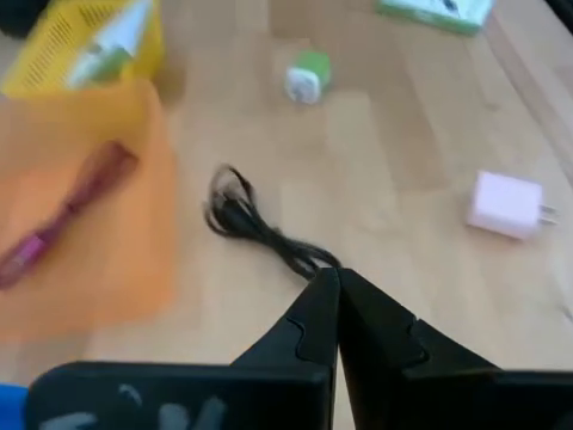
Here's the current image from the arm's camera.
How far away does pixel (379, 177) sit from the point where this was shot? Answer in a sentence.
The distance between the lens and pixel (379, 177) is 32.5 centimetres.
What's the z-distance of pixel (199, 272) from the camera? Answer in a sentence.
Seen from the camera, pixel (199, 272) lies at a depth of 28.5 centimetres.
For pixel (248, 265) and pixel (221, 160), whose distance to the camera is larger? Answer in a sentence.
Ranking pixel (248, 265) and pixel (221, 160) by depth, the farther comes out as pixel (221, 160).
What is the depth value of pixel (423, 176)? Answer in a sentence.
Pixel (423, 176) appears at a camera distance of 32.2 centimetres.
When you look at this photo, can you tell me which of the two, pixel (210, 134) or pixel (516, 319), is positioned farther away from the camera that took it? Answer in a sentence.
Checking pixel (210, 134) against pixel (516, 319), the farther from the camera turns out to be pixel (210, 134).
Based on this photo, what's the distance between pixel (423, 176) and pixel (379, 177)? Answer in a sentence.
In the real scene, pixel (423, 176) and pixel (379, 177) are separated by 3.7 centimetres, point to point.
